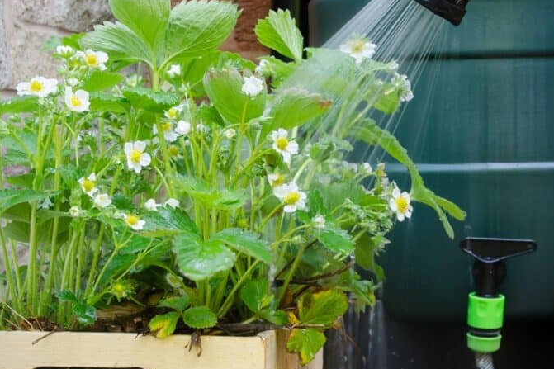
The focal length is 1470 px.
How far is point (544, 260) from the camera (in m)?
1.325
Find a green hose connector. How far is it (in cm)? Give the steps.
Position in the image: (485, 323)
Edges: (483, 352), (487, 297)
Apparent size = √((487 - 483)² + (352 - 297)²) = 55 px
True size ≈ 4.8 cm
Depth = focal length · true size / apparent size = 1470 · 4.8 / 55 = 128.3 cm
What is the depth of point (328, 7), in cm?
140.7
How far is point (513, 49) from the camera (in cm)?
131.9
